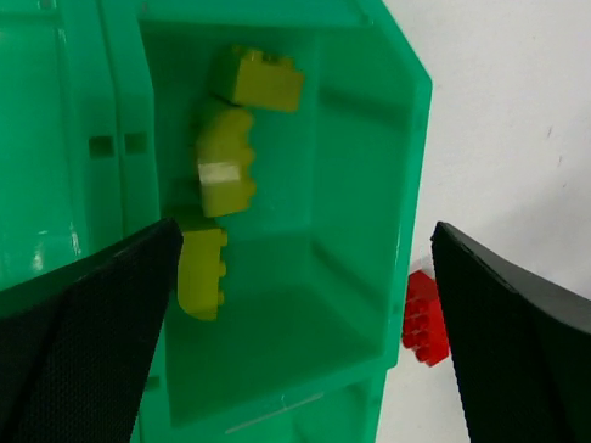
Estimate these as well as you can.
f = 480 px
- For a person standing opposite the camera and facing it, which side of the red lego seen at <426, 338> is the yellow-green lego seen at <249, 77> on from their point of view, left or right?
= right
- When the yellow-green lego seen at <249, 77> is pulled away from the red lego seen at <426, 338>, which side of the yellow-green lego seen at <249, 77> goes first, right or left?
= left
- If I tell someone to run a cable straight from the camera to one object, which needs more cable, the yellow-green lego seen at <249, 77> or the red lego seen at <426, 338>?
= the red lego
